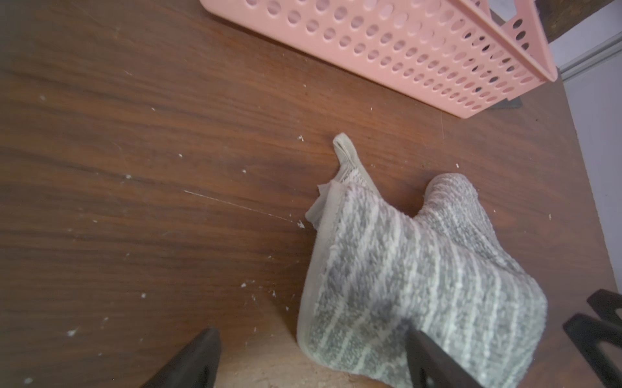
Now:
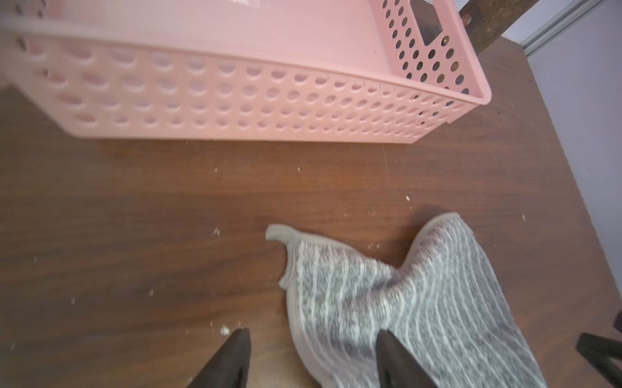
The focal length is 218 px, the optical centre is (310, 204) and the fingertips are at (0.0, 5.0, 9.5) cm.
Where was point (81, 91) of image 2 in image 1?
out of view
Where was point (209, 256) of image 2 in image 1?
[293, 157]
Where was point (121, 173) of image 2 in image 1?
[228, 60]
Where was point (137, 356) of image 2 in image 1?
[228, 221]
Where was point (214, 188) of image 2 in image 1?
[302, 101]
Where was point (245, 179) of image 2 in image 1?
[328, 102]
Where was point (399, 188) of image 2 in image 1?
[451, 154]
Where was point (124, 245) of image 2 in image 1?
[226, 123]
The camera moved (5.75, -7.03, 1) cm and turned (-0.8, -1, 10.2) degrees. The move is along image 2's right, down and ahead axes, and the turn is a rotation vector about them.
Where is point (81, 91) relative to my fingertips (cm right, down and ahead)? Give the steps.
Same point in image 1: out of view, so can't triangulate
Depth by eye ~ 10.9 cm
Right of the camera ~ -11.5 cm
Down from the camera ~ -5.4 cm
Offset = (right, down, depth) - fingertips = (-11.5, -5.4, 10.9) - (0.0, 5.0, 9.5) = (-11.5, -10.4, 1.4) cm
Between the fingers? no
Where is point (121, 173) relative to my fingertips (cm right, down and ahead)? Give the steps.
Same point in image 1: (228, 60)
Lens distortion: small, but non-square pixels can throw off triangulation
Depth by eye ~ 15.4 cm
Right of the camera = (x - centre x) * depth / focal length = (121 - 310) * 15.4 / 218 = -13.4 cm
Down from the camera = (y - centre y) * depth / focal length = (173 - 204) * 15.4 / 218 = -2.2 cm
Offset = (right, down, depth) - fingertips = (-13.4, -2.2, 15.4) - (0.0, 5.0, 9.5) = (-13.4, -7.2, 5.9) cm
Between the fingers? no
